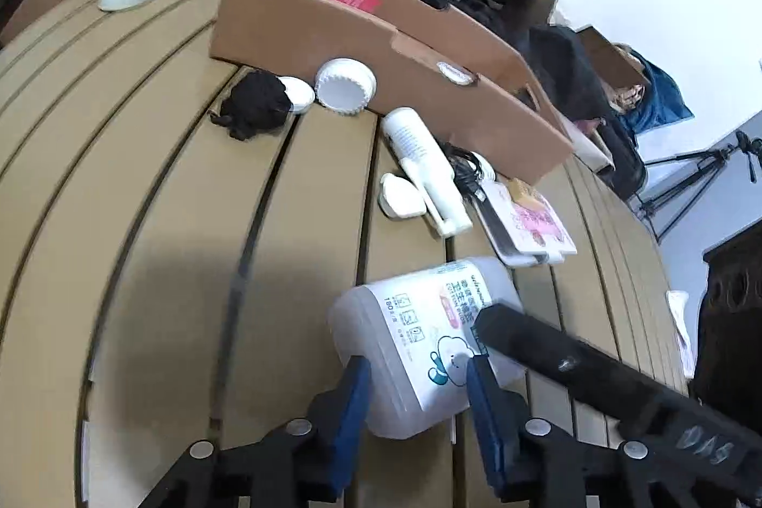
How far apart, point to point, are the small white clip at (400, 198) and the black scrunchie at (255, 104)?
0.100 m.
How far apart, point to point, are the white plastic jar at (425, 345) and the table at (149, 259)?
0.124 m.
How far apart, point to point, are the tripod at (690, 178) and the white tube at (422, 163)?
1.252 m.
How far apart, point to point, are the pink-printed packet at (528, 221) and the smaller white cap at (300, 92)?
0.192 m.
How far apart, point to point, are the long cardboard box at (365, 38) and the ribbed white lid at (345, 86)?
0.036 m.
